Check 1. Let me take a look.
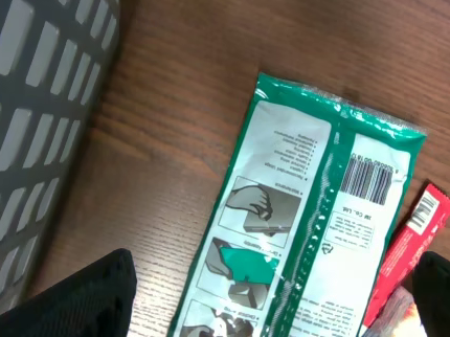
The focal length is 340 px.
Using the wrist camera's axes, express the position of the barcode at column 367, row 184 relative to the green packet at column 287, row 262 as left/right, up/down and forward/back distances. right by 6.1 centimeters, then up by 5.6 centimeters, then forward by 0.9 centimeters
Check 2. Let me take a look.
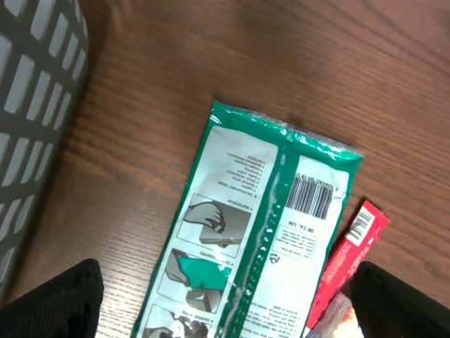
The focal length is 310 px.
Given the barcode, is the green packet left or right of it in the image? left
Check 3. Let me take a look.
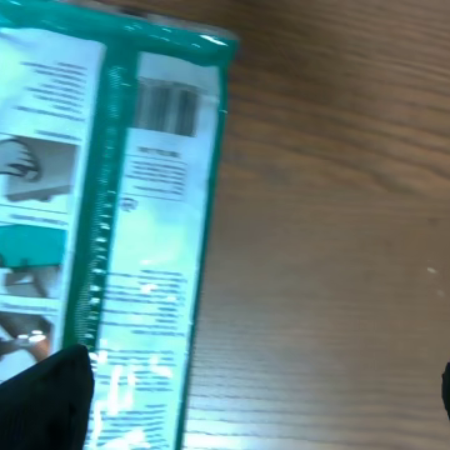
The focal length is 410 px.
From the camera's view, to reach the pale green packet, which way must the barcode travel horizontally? left
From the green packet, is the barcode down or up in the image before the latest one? up
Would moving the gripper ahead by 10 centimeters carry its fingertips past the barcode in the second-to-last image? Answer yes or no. no
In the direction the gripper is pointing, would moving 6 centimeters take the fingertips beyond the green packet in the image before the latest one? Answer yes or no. no
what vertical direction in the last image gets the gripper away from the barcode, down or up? down
